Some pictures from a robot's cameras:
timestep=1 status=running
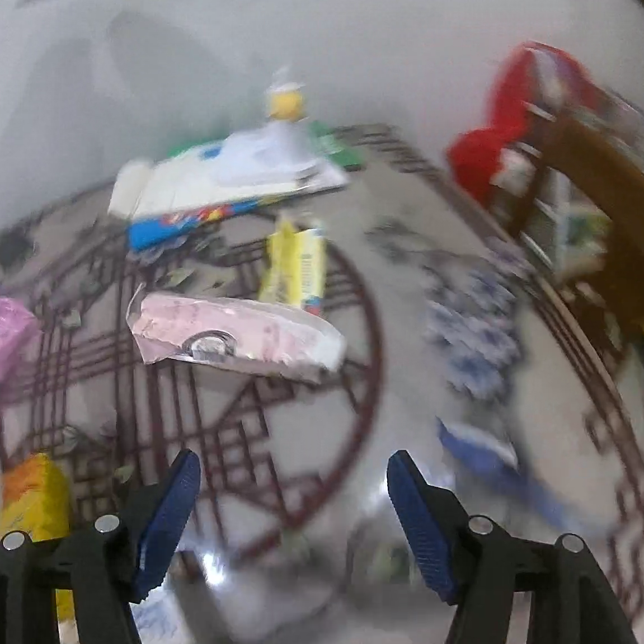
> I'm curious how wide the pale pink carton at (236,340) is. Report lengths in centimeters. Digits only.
5.2
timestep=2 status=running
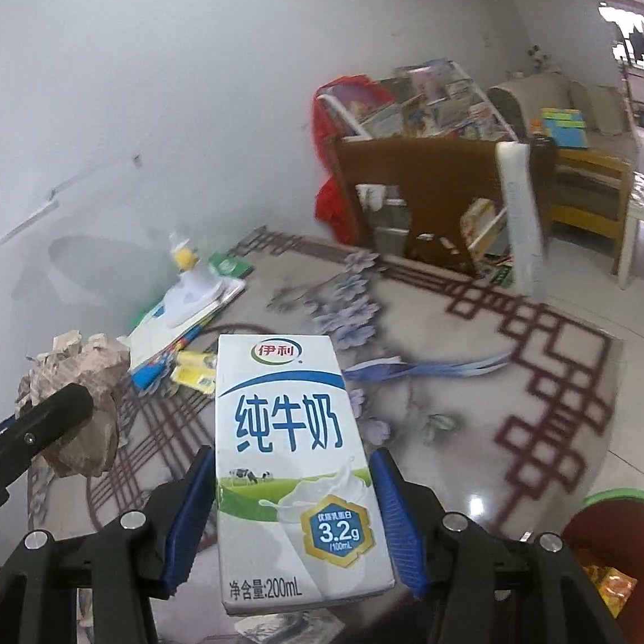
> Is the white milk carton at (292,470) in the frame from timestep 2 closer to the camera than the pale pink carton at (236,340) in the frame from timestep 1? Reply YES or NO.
YES.
